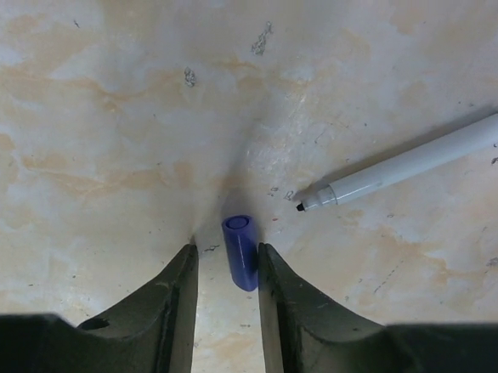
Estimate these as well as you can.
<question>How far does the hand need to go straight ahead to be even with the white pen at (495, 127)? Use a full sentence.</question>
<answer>Projected onto the approach axis, the distance from the fingertips to the white pen comes to 24 millimetres.</answer>
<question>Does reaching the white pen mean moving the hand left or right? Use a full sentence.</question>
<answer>In the photo, the white pen is found to the right of the gripper.</answer>
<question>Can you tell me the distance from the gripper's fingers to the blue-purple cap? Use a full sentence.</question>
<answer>Measured from the fingertips, the blue-purple cap is 15 millimetres away.</answer>
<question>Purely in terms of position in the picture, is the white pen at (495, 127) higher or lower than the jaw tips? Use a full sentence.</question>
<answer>The white pen at (495, 127) is higher in the picture.</answer>
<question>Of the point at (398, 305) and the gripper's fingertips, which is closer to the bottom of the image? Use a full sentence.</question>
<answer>The point at (398, 305) is closer to the bottom edge than the gripper's fingertips.</answer>
